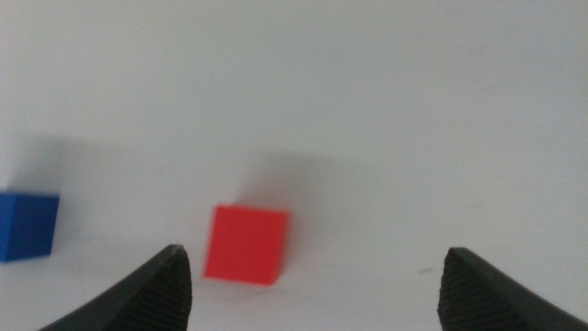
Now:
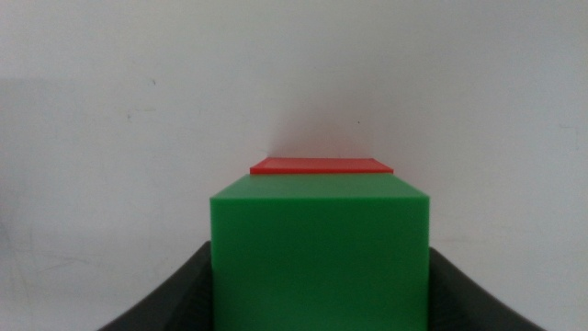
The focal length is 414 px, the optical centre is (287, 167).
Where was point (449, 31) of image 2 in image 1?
[339, 153]
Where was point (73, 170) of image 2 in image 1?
[127, 203]
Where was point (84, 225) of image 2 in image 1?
[127, 235]
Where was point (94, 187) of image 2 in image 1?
[136, 214]
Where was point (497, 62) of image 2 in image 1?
[364, 172]
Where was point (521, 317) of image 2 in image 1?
on the gripper
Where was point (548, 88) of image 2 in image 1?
[391, 189]
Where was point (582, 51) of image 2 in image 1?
[412, 171]
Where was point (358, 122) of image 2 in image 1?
[286, 195]
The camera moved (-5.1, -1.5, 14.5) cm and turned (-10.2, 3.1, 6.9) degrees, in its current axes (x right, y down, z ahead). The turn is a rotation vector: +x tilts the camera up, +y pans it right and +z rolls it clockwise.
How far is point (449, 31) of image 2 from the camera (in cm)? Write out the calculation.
Same point in image 1: (339, 153)
Lens distortion: small
Corrected for the turn = (339, 153) rotated by (10.2, -3.1, -6.9) degrees = (311, 73)
Shift in x = 311 - 449 = -138 px
Pixels from centre = 311 - 287 = 24 px
Depth = (focal length * move right - pixels from centre * move ahead) / shift = (414 * (-5.1) - 24 * 14.5) / (-138) = (-2111.4 - 348) / (-138) = -2459.4 / (-138) = 17.8 cm
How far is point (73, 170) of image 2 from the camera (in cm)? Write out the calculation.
Same point in image 1: (127, 203)
Lens distortion: small
Corrected for the turn = (127, 203) rotated by (10.2, -3.1, -6.9) degrees = (103, 150)
Shift in x = 103 - 73 = 30 px
Pixels from centre = 103 - 287 = -184 px
Depth = (focal length * move right - pixels from centre * move ahead) / shift = (414 * (-5.1) - (-184) * 14.5) / 30 = (-2111.4 - (-2668)) / 30 = 556.6 / 30 = 18.6 cm
